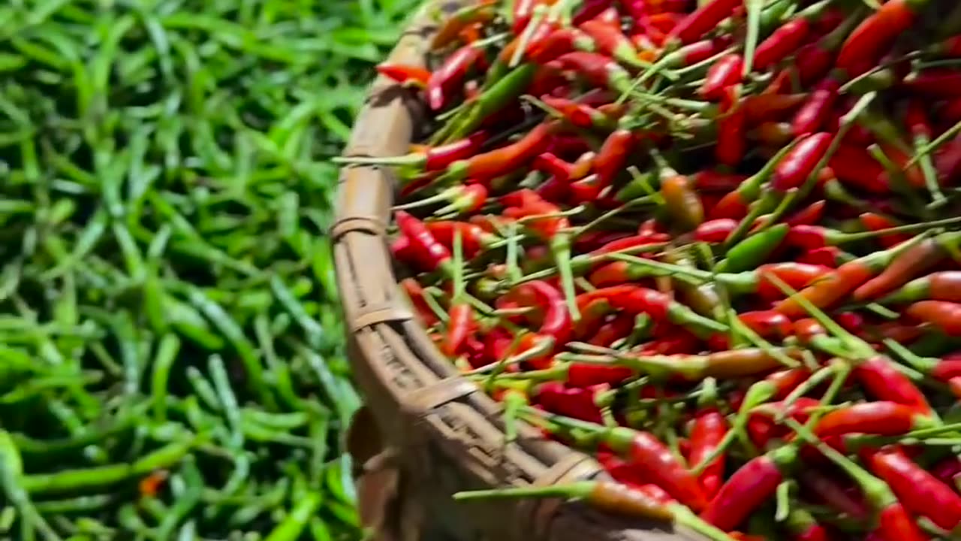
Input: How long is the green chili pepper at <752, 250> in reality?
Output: 2.5 centimetres
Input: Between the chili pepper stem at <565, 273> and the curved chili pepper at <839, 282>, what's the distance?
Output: 8.2 centimetres
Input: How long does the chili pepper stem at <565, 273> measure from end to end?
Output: 2.7 centimetres
